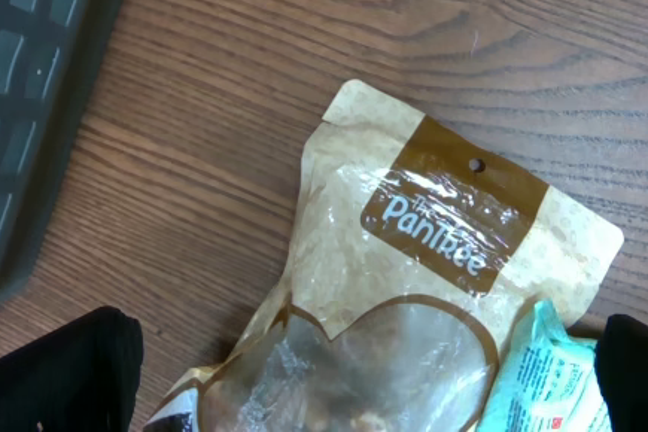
1. If a finger tracing straight across the picture must touch the tan Panitee pouch at (440, 239) before the teal packet at (545, 396), does it start from the right or left?
1) left
2) right
1
2. In an unmirrored copy of the camera image, which side of the tan Panitee pouch at (440, 239) would the teal packet at (545, 396) appear on: right or left?
1) right
2) left
1
3. If someone viewed this photo upside down, would the teal packet at (545, 396) look higher than the tan Panitee pouch at (440, 239) to them?
1) yes
2) no
1
4. Rejecting the object shown higher in the frame, which of the teal packet at (545, 396) or the tan Panitee pouch at (440, 239) would be chosen?
1) the tan Panitee pouch
2) the teal packet
2
